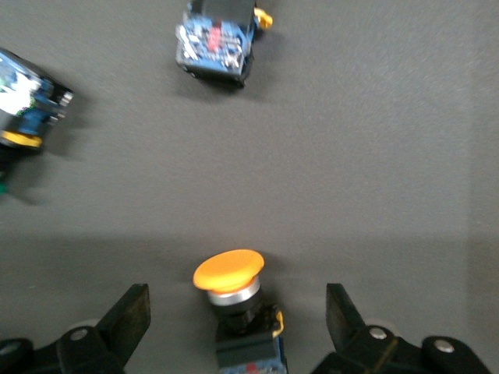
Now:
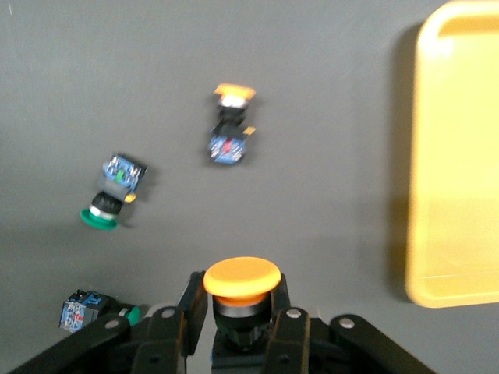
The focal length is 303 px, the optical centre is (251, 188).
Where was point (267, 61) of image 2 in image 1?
out of view
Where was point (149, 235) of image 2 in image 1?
[67, 221]
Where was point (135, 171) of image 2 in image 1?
[31, 83]
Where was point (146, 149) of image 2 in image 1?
[73, 57]
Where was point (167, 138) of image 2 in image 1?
[111, 38]
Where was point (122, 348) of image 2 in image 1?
on the gripper
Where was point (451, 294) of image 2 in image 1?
out of view
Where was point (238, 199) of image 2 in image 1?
[234, 163]
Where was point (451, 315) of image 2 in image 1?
out of view
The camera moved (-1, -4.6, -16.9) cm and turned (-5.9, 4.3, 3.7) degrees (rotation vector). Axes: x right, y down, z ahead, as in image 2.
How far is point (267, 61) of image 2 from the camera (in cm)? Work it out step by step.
In image 1: out of view, so can't triangulate
Depth by eye: about 32.0 cm
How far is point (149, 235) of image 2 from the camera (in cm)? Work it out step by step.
In image 1: (67, 221)
Lens distortion: small
With the camera's turn undone = (67, 221) rotated by (5.9, -4.3, -3.7) degrees = (38, 204)
Shift in x = 38 - 149 = -111 px
Pixels from centre = 38 - 251 = -213 px
Depth = (focal length * move right - pixels from centre * move ahead) / shift = (303 * (-1) - (-213) * (-16.9)) / (-111) = (-303 - 3599.7) / (-111) = -3902.7 / (-111) = 35.2 cm
